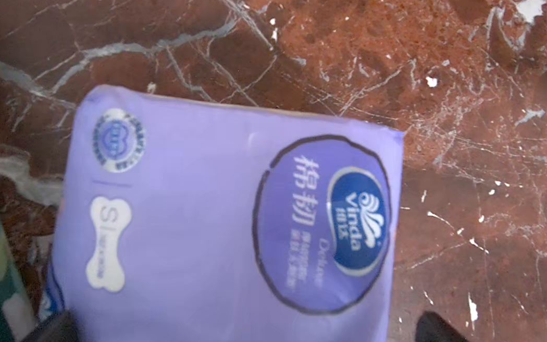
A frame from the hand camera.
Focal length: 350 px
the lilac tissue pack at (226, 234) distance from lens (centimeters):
9
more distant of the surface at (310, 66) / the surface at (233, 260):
surface at (310, 66)
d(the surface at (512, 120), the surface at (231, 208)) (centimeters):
18
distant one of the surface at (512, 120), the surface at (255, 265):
surface at (512, 120)
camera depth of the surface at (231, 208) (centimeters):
9
